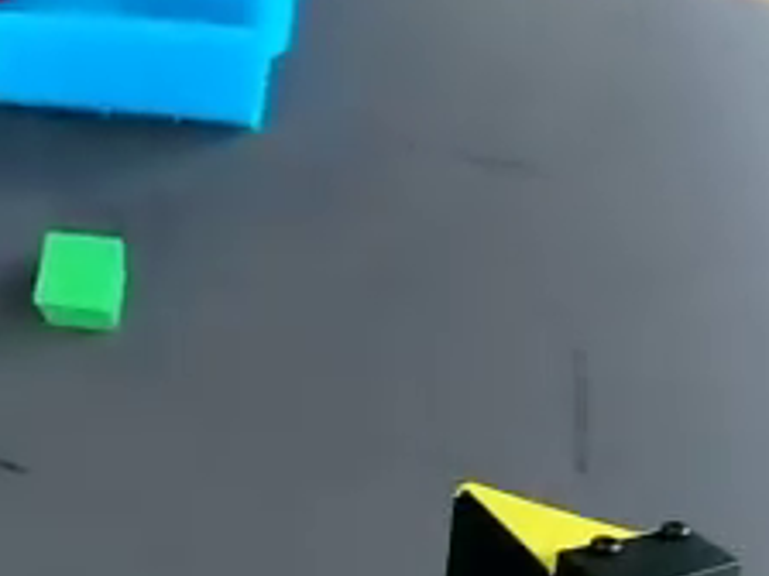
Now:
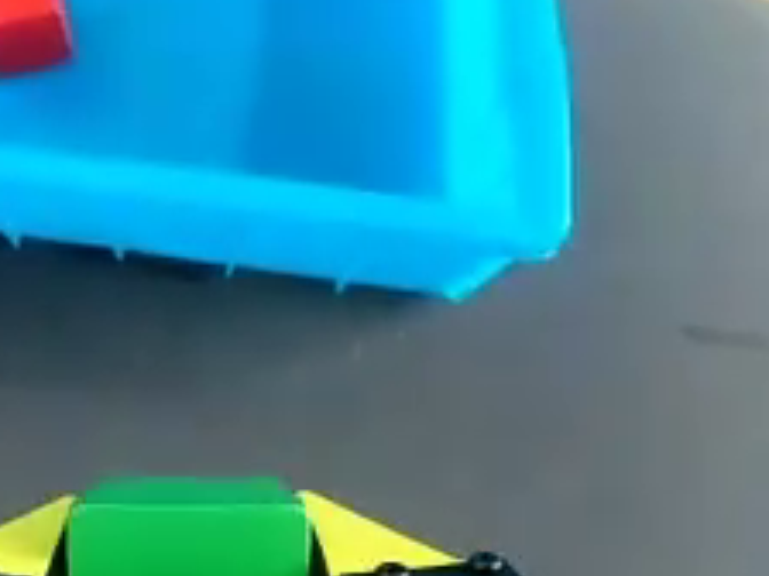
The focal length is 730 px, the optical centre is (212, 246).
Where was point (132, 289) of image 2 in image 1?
[42, 129]
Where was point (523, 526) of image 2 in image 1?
[320, 284]
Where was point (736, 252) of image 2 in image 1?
[511, 107]
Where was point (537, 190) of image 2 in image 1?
[276, 22]
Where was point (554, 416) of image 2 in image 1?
[343, 209]
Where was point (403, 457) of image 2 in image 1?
[224, 232]
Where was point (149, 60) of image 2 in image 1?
out of view
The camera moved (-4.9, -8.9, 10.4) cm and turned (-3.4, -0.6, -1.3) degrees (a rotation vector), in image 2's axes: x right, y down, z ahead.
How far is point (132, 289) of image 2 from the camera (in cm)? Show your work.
Same point in image 1: (42, 129)
Lens distortion: small
Corrected for the turn = (42, 129) rotated by (3.4, 0.6, 1.3) degrees = (51, 81)
Disparity in y = 81 - 289 = -208 px
Pixels from centre = 81 - 246 = -165 px
Depth = (focal length · move down - pixels from centre · move ahead) / disparity = (730 · (-8.9) - (-165) · 10.4) / (-208) = (-6497 - (-1716)) / (-208) = -4781 / (-208) = 23.0 cm
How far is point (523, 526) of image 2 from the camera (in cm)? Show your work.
Same point in image 1: (320, 284)
Lens distortion: too large to triangulate
Depth ≈ 20.2 cm
